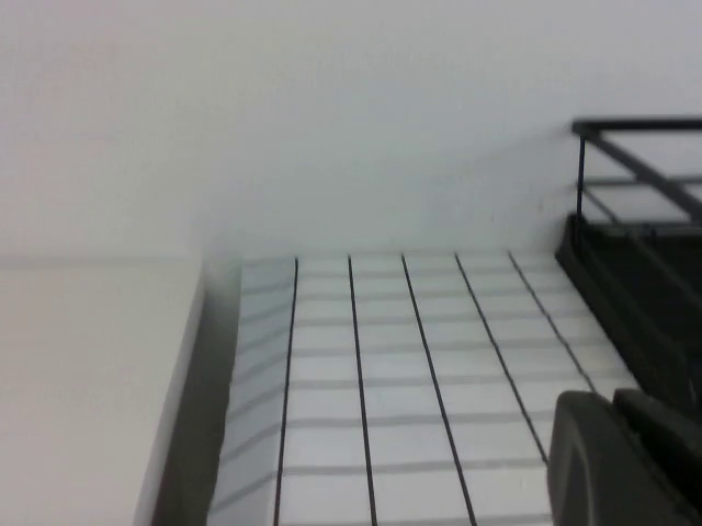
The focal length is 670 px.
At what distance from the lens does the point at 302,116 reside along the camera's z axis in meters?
0.489

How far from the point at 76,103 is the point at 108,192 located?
6.6 centimetres

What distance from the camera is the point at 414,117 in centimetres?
49.7

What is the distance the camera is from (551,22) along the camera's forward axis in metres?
0.474

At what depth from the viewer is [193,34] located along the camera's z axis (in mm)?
455

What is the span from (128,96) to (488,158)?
0.881ft

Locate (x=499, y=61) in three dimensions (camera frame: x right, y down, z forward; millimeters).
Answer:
(105, -149, 483)

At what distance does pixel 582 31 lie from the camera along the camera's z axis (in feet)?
1.569

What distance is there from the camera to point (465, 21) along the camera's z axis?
46.8 centimetres

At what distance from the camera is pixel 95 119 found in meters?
0.477

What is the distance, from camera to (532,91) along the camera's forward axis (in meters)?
0.495

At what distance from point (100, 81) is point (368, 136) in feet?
0.627

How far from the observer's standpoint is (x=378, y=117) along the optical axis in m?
0.495

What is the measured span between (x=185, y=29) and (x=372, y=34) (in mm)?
126

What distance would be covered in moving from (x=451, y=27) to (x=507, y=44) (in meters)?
0.043

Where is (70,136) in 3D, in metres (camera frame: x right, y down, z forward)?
(-0.202, -0.095, 0.480)

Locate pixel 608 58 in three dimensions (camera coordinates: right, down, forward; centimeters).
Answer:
(18.5, -15.3, 48.9)
